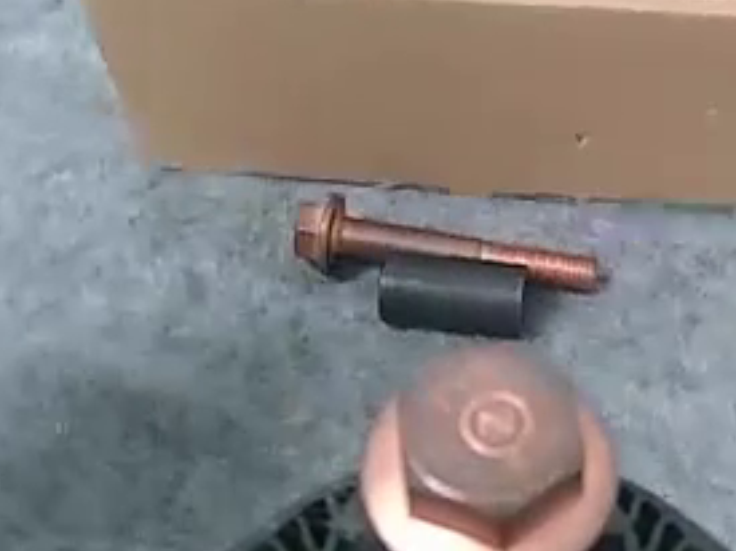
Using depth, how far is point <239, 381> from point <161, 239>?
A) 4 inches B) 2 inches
B)
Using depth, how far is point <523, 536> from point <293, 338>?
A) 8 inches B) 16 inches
A)
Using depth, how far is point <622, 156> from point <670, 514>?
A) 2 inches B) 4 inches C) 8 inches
C)
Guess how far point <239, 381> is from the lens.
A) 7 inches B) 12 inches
B)
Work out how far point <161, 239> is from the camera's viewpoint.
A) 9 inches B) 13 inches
B)
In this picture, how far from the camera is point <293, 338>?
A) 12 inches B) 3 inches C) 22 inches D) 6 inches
A)
